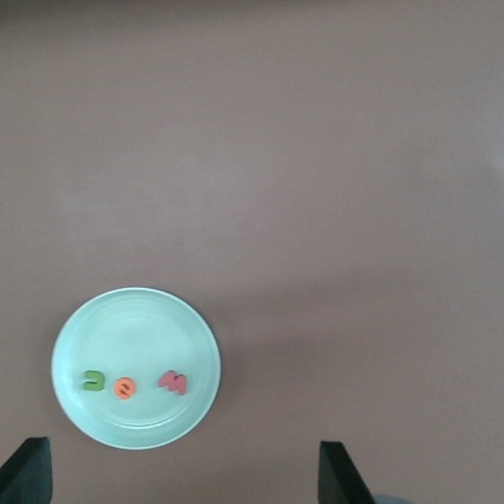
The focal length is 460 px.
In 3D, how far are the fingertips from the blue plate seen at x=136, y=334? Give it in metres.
0.406 m
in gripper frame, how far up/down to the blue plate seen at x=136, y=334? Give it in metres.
down: 0.048 m
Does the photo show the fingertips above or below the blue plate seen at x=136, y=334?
below
